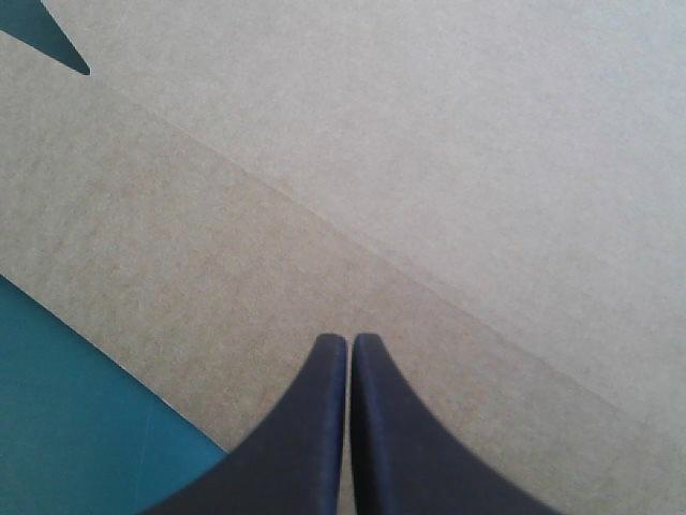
- foreground pick, the point at <294, 403> vs the point at <473, 490>: the point at <473, 490>
- camera range to the point at <413, 468>: 2.7 inches
- the point at <248, 470>–the point at <396, 467> distance: 0.8 inches
- the point at <283, 488> depth (from camera): 2.5 inches
- depth reading for the point at <248, 470>: 2.7 inches
- the point at <396, 467> observed depth: 2.7 inches
- camera-to-point at <442, 428> distance: 3.2 inches
